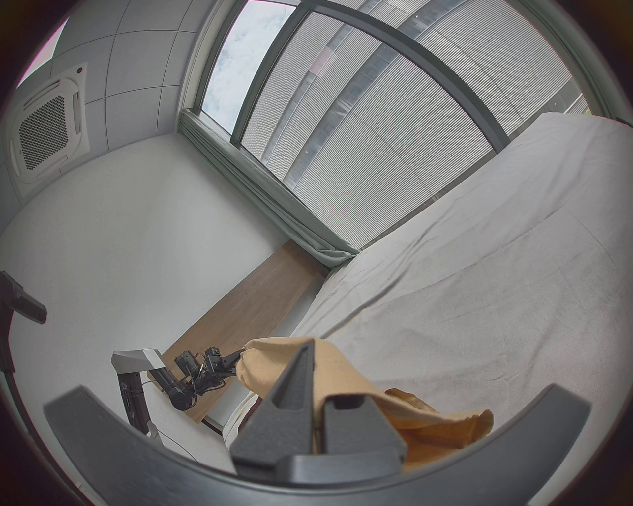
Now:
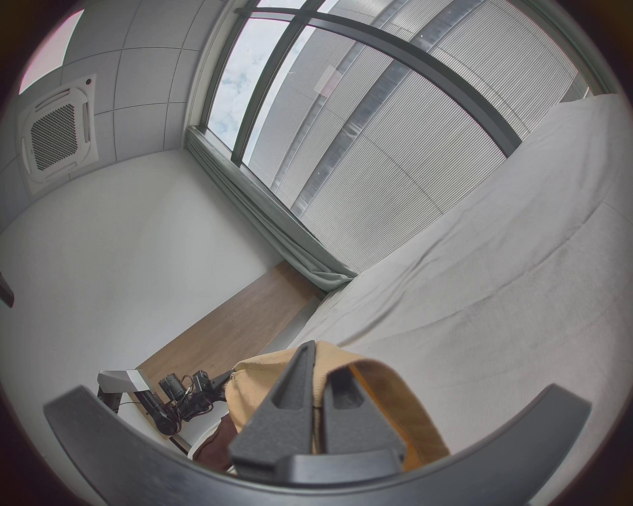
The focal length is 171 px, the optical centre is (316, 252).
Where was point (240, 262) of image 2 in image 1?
[249, 243]
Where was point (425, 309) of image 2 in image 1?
[429, 274]
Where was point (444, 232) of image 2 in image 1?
[440, 216]
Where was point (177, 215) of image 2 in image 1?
[180, 201]
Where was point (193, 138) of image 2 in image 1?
[188, 121]
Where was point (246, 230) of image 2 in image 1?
[251, 213]
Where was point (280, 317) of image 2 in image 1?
[292, 293]
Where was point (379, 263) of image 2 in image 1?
[381, 241]
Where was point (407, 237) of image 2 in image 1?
[404, 218]
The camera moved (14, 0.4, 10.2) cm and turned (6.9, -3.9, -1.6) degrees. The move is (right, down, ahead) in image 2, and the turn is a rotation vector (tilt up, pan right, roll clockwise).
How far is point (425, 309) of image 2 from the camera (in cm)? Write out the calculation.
In image 1: (429, 274)
Lens distortion: too large to triangulate
Depth by eye ≈ 34.9 cm
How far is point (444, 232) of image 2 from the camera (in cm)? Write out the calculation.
In image 1: (440, 216)
Lens distortion: too large to triangulate
Depth by eye ≈ 57.5 cm
